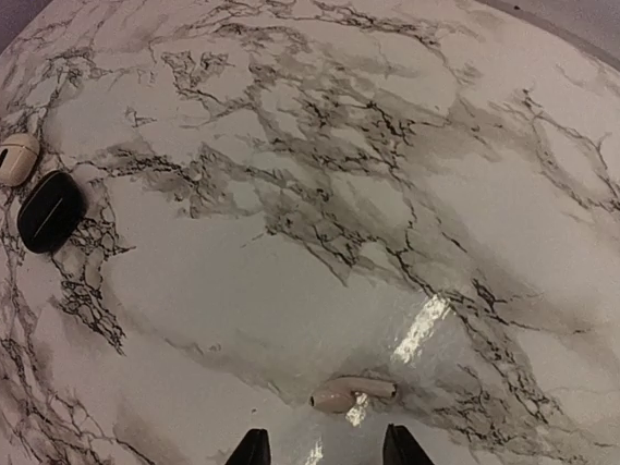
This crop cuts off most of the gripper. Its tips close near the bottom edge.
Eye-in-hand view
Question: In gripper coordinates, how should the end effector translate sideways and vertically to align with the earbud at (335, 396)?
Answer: The in-plane displacement from the gripper axis to the earbud at (335, 396) amounts to 0.004 m to the right and 0.030 m down.

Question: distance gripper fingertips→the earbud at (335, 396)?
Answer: The earbud at (335, 396) lies roughly 0.055 m from the fingertips.

